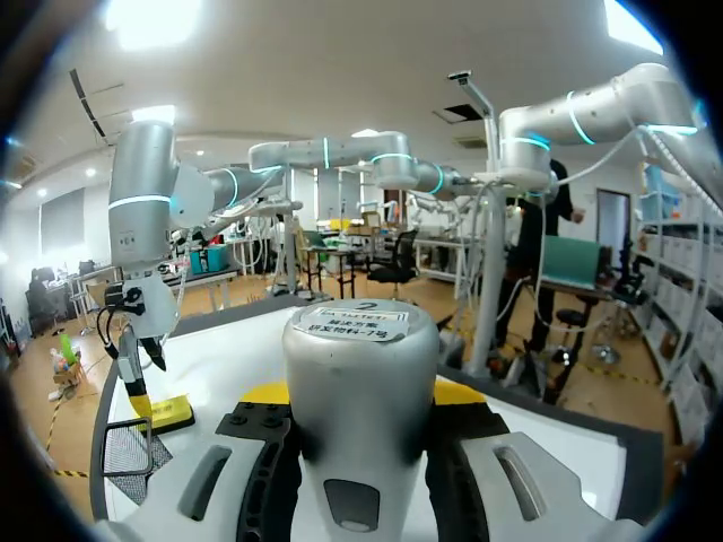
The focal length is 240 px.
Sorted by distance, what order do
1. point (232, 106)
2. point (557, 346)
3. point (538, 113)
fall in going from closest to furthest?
point (538, 113) → point (557, 346) → point (232, 106)

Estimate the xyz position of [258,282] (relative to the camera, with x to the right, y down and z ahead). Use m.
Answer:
(-1.846, 0.053, 3.751)

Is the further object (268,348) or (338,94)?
(338,94)

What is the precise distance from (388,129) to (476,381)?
4.11 metres

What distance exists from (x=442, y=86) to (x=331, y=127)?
198.8 cm

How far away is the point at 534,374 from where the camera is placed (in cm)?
77.9

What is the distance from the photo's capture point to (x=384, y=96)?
2.35 metres

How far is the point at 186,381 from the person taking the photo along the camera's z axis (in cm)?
33.6

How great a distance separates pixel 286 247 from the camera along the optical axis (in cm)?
229.9

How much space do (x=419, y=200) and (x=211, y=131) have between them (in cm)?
360.0

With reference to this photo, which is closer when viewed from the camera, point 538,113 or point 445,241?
point 538,113

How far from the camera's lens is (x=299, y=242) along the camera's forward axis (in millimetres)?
2677

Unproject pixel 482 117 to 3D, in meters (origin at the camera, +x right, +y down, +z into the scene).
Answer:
(1.665, -2.338, 2.575)

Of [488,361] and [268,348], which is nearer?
[268,348]

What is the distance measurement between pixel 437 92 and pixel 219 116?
2.88 m

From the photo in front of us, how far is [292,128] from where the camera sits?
10.476 ft

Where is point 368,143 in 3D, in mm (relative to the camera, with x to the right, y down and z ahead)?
(4, -414, 646)

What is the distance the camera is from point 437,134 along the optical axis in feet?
11.61

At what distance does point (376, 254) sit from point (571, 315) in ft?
11.92

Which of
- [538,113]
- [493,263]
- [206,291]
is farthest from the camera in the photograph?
[206,291]

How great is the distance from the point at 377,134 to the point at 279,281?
86.93 inches

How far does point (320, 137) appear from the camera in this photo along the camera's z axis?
3.73 meters

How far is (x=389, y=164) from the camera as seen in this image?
646 mm
